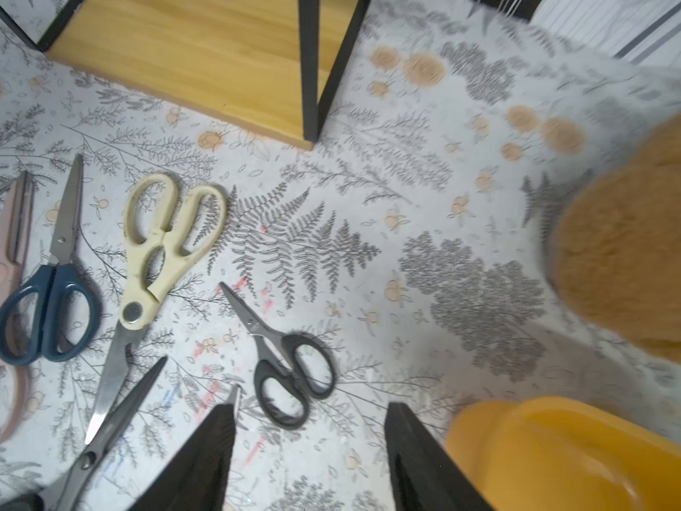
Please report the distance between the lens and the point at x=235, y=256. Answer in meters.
Approx. 0.232 m
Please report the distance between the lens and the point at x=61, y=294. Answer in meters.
Approx. 0.199 m
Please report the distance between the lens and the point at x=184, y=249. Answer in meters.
Approx. 0.229 m
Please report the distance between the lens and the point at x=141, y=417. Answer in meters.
Approx. 0.193 m
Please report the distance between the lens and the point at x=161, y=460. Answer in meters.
Approx. 0.188 m
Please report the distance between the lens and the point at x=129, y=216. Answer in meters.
Approx. 0.224 m
